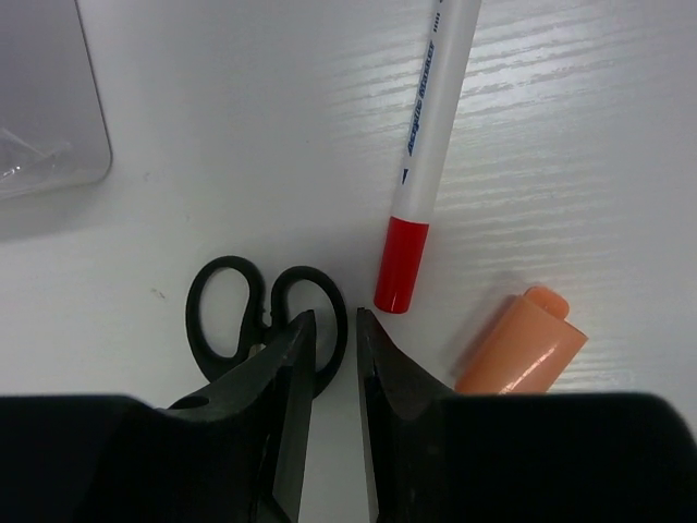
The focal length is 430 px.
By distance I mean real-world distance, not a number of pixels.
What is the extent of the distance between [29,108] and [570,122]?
6.16 inches

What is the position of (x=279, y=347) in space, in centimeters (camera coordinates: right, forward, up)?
(-1.8, 10.9, -2.1)

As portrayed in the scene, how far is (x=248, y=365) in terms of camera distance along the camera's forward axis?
0.319 feet

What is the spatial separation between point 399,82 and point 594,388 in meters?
0.121

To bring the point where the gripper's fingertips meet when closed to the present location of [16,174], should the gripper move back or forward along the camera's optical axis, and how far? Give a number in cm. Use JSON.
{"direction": "back", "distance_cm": 3.3}

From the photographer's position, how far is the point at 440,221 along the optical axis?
0.142m

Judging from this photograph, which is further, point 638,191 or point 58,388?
point 58,388

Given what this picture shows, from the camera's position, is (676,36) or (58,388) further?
(58,388)

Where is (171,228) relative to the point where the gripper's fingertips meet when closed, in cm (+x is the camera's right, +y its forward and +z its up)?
(-6.0, 0.7, 3.2)

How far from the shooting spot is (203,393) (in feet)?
0.266

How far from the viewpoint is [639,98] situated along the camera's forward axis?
0.419ft

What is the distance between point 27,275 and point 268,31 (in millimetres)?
133

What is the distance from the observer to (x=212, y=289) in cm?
15.8

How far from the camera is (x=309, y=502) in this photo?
0.167 m

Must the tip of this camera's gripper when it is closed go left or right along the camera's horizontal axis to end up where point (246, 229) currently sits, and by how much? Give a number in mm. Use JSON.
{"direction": "left", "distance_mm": 32}

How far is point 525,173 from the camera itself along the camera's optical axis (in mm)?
136

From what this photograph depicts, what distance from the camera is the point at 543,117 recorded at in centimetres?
13.2

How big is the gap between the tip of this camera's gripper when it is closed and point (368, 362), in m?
0.044

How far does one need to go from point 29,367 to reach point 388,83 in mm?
180

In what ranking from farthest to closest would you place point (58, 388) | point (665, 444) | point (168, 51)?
point (58, 388) → point (168, 51) → point (665, 444)

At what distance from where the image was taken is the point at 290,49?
5.51 inches

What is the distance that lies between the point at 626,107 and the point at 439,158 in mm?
57

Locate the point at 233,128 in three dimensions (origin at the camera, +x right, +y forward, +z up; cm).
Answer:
(-4.0, 14.7, 4.7)

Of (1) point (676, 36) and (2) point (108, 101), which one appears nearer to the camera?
(1) point (676, 36)

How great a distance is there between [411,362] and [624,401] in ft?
0.214

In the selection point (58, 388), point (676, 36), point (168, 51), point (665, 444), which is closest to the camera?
point (665, 444)

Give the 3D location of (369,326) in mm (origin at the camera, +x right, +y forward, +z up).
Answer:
(6, 128, -18)
